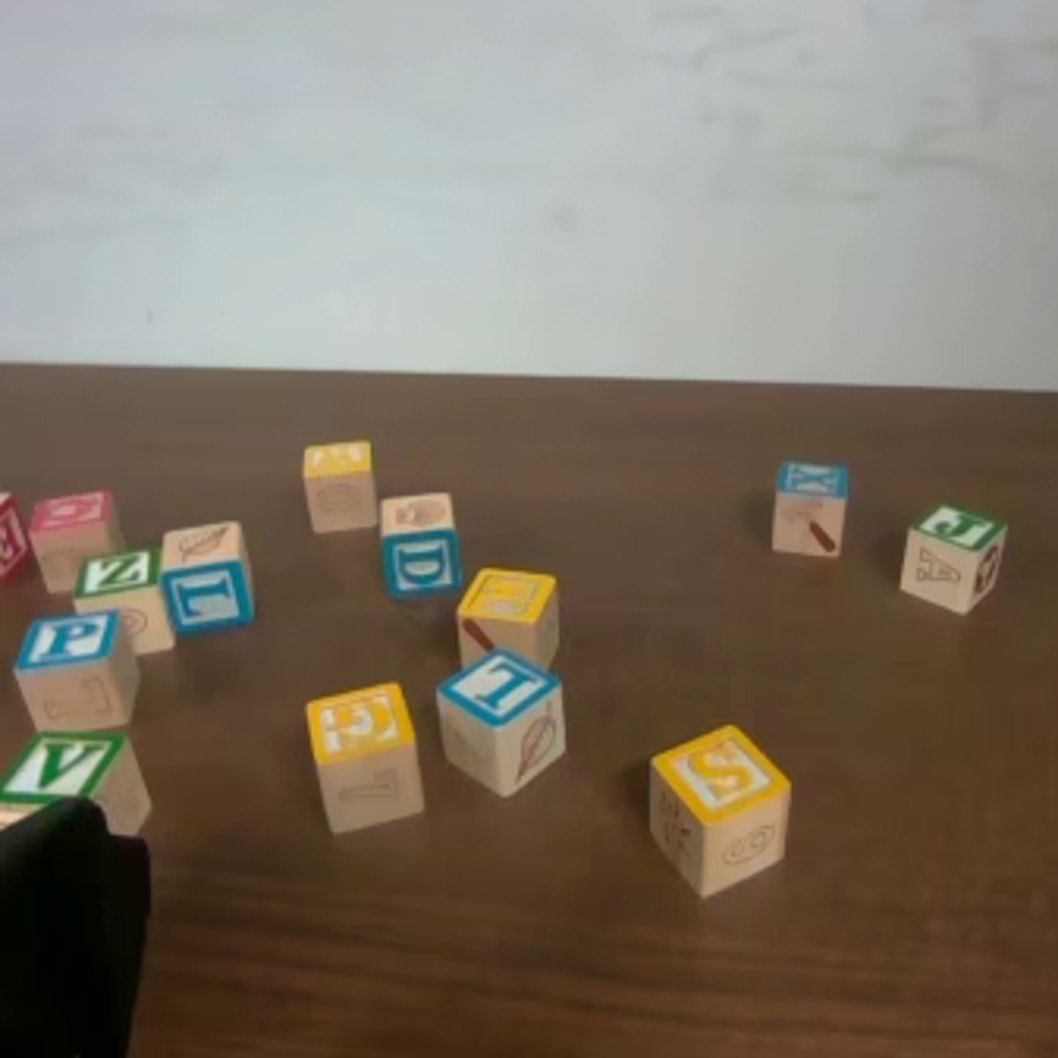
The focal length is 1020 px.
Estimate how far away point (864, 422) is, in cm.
59.0
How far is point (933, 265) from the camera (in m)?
0.60
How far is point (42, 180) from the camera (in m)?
0.61
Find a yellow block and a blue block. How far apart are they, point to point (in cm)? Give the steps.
Yellow block: pixel (723, 777), depth ≈ 30.2 cm
Blue block: pixel (205, 588), depth ≈ 40.9 cm
Gap in the image plane ≈ 20.2 cm
Depth gap = 40.9 − 30.2 = 10.7 cm
Distance = √(gap in the image plane² + depth gap²) = √(20.2² + 10.7²) = 22.9 cm
